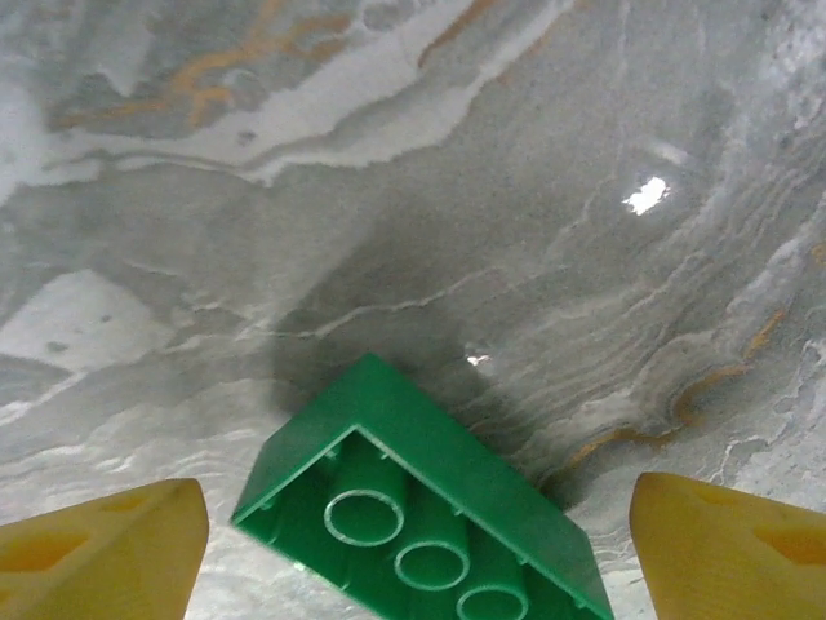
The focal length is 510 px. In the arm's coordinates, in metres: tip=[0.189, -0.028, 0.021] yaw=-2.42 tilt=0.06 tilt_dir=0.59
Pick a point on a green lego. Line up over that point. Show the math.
Green lego: at (371, 490)
Going straight down, the gripper lands at: (420, 501)
Offset right in the image: about -0.008 m
Offset up in the image: about 0.011 m
Image right, in the arm's axes = (cos(yaw), sin(yaw)) = (cos(-2.42), sin(-2.42)) = (-0.751, -0.661)
Image up, in the arm's axes = (-sin(yaw), cos(yaw)) = (0.661, -0.751)
Move = offset right * image right + offset up * image up = -0.008 * (-0.751, -0.661) + 0.011 * (0.661, -0.751) = (0.013, -0.003) m
Goal = tip + move = (0.189, -0.028) + (0.013, -0.003) = (0.202, -0.031) m
Length of the move = sqrt(0.013^2 + (-0.003)^2) = 0.013 m
Lined up to begin with (within 0.02 m)? 0.013 < 0.02, so yes
